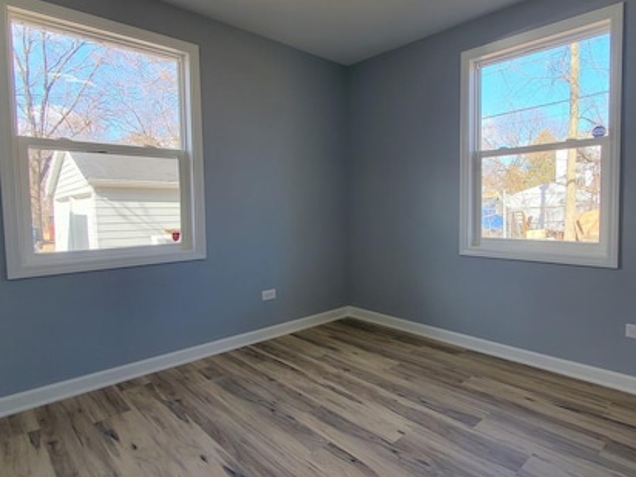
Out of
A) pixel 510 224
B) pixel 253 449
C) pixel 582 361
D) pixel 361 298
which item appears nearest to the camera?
pixel 253 449

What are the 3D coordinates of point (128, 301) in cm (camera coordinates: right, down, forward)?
(-130, 44, 293)

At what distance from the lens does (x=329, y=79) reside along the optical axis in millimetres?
3939

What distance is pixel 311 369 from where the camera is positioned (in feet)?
9.49

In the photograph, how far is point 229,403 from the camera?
248 cm

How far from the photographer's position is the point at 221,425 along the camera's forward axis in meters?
2.25

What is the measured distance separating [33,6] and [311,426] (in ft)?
9.83

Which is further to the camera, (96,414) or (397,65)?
(397,65)

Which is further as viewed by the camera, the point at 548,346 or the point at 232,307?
the point at 232,307

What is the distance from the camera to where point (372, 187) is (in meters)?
3.87

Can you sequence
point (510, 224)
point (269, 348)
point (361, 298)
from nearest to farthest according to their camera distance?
point (510, 224), point (269, 348), point (361, 298)

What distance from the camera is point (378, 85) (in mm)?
3712

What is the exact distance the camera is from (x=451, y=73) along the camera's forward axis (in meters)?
3.04

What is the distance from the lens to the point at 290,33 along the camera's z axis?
3.33m

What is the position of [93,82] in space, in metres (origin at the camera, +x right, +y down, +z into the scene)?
(-1.49, -1.08, 2.77)

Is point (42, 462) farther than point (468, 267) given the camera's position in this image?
No

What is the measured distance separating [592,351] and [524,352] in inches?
18.6

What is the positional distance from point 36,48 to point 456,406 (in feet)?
11.3

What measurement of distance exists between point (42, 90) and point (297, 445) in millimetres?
2643

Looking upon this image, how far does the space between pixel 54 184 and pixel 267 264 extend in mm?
1677

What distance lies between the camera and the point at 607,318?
2259 millimetres

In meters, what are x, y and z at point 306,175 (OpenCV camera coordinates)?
(-0.07, -0.66, 3.87)

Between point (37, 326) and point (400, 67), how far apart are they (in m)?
3.46
